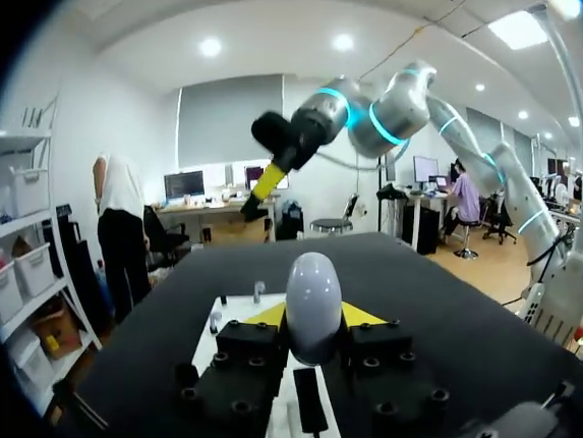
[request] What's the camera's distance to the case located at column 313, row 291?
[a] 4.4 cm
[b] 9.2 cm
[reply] [b] 9.2 cm
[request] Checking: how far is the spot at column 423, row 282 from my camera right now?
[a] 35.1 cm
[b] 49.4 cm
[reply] [a] 35.1 cm
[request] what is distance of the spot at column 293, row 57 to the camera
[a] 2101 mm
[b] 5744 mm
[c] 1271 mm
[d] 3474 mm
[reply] [a] 2101 mm
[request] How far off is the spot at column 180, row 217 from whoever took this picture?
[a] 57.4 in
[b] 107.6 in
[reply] [b] 107.6 in
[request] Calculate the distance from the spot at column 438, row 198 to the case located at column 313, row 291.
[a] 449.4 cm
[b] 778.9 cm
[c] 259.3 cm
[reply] [c] 259.3 cm
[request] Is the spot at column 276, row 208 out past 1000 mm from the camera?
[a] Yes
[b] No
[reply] [a] Yes
